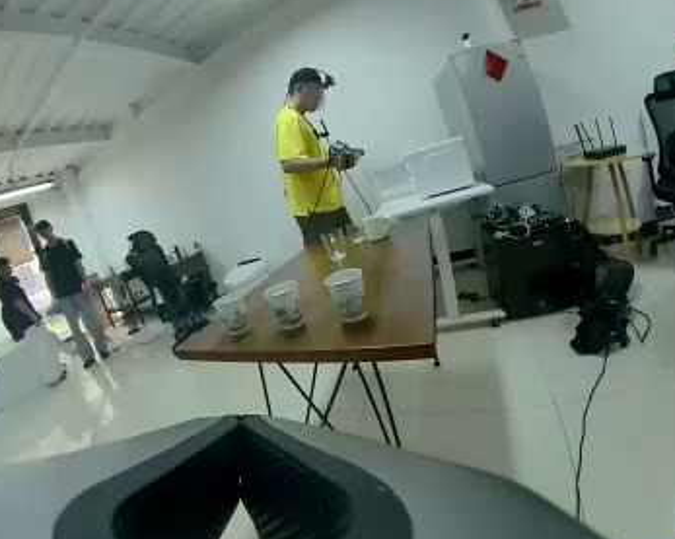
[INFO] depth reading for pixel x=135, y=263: 2.1m
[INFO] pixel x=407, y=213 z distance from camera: 1.5m
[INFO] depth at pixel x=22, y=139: 1.7m
